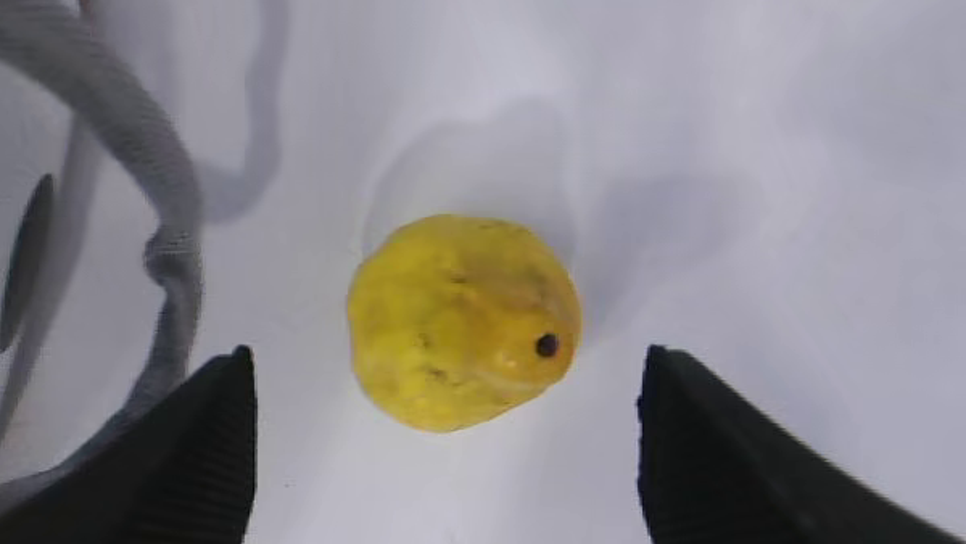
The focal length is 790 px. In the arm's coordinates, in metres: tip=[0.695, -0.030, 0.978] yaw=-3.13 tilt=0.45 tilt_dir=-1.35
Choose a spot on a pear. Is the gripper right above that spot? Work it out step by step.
Pear: at (466, 322)
Going straight down, the gripper lands at: (476, 331)
Error right in the image: about -0.003 m
Error up in the image: about 0.002 m
Image right, in the arm's axes = (cos(yaw), sin(yaw)) = (cos(-3.13), sin(-3.13)) = (-1.000, -0.012)
Image up, in the arm's axes = (-sin(yaw), cos(yaw)) = (0.012, -1.000)
Move = error right * image right + error up * image up = -0.003 * (-1.000, -0.012) + 0.002 * (0.012, -1.000) = (0.003, -0.002) m
Goal = tip + move = (0.695, -0.030) + (0.003, -0.002) = (0.698, -0.032) m
Length of the move = sqrt(0.003^2 + (-0.002)^2) = 0.004 m
Lined up (within 0.02 m)? 0.004 < 0.02, so yes
